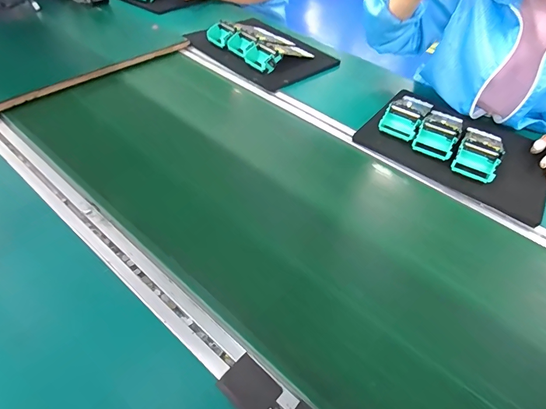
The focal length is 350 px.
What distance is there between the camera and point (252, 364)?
0.388 metres

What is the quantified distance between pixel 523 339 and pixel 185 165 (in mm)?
667

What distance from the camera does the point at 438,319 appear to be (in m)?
0.651

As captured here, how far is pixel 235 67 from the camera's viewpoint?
2.722 feet

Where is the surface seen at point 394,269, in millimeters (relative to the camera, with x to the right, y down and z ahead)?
(265, 141, 729)

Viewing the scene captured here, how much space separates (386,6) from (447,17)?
148 mm

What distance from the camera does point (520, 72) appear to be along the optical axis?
65.6 centimetres

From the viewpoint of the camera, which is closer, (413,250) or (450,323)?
(450,323)

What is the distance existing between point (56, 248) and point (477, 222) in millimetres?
774

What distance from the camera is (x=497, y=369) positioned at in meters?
0.547

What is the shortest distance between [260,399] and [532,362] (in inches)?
17.93

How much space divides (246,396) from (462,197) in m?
0.474

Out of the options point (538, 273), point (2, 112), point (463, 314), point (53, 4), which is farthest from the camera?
point (53, 4)

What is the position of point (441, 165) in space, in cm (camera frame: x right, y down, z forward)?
(30.8, -7.2, 60.2)

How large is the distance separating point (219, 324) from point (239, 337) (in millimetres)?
30

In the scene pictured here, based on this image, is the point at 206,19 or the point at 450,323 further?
the point at 206,19

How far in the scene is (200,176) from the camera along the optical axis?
2.190ft

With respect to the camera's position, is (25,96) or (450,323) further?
(25,96)

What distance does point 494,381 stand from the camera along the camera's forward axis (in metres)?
0.541

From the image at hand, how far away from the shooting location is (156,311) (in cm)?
43.6

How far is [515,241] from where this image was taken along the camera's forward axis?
0.603m

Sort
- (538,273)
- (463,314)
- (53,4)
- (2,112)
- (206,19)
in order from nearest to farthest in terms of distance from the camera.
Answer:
(538,273)
(463,314)
(2,112)
(53,4)
(206,19)

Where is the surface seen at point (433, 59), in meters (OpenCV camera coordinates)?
(0.349, -0.316, 0.722)
